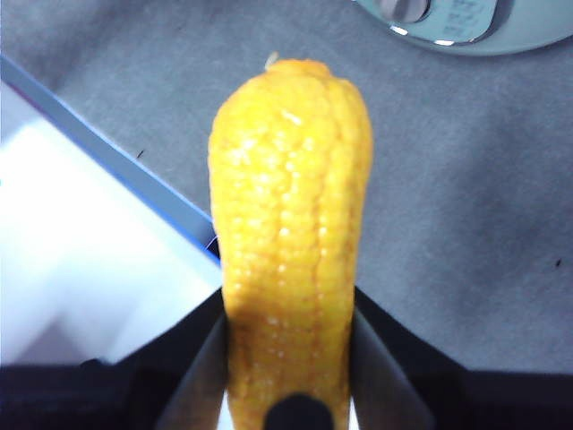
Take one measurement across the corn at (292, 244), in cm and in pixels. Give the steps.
Physical size ~ 3.4 cm
Edges: (219, 244), (357, 244)
Apparent size = 357 - 219 = 138 px
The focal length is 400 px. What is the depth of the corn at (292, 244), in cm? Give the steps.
Distance from the camera = focal length * physical size / apparent size = 400 * 3.4 / 138 = 9.9 cm
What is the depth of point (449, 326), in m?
0.30
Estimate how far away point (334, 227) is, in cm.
9.4
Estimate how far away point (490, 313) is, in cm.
29.5
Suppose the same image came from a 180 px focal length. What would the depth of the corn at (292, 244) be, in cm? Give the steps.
Distance from the camera = focal length * physical size / apparent size = 180 * 3.4 / 138 = 4.4 cm
